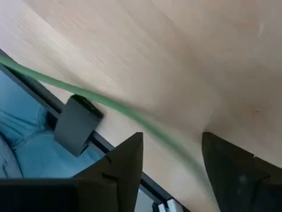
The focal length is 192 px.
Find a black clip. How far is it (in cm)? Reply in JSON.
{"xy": [77, 123], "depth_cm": 12.8}
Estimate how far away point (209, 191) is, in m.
0.13
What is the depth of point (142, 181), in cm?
14.6
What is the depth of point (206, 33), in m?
0.08
